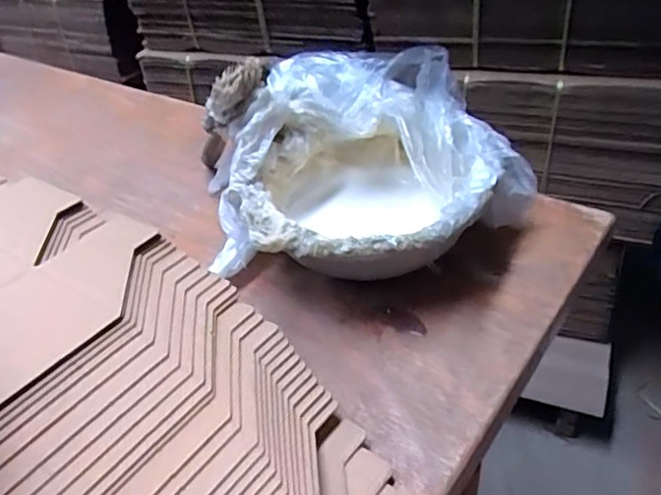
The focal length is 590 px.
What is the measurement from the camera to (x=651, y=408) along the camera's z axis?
3.922 ft

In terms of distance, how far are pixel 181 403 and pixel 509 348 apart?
21.5 centimetres

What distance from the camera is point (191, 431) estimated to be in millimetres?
314

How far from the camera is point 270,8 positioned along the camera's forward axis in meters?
1.10

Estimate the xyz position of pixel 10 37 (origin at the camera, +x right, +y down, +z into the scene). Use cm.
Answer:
(-102.2, -67.0, 188.2)

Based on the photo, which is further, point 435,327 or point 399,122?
point 399,122

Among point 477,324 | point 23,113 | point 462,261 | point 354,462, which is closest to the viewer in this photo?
point 354,462

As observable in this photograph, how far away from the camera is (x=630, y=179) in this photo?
974 mm

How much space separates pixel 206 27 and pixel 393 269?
3.001ft

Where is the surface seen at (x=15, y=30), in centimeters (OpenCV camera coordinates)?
(-99.5, -68.5, 186.2)

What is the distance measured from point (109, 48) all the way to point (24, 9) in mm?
314

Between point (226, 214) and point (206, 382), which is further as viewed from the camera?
point (226, 214)

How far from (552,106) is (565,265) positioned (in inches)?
23.93

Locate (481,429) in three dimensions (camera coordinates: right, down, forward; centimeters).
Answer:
(9.1, 11.0, 35.5)

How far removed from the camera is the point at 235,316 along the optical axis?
1.287 feet

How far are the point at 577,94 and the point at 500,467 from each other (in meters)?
0.70

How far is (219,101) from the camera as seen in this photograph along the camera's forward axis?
1.564 ft

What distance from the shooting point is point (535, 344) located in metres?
0.40

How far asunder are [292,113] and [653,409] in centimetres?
106.4

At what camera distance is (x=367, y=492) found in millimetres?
321

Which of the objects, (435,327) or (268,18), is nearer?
(435,327)

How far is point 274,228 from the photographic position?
1.383ft

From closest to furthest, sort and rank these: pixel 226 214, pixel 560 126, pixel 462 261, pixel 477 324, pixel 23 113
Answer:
pixel 477 324 < pixel 462 261 < pixel 226 214 < pixel 23 113 < pixel 560 126
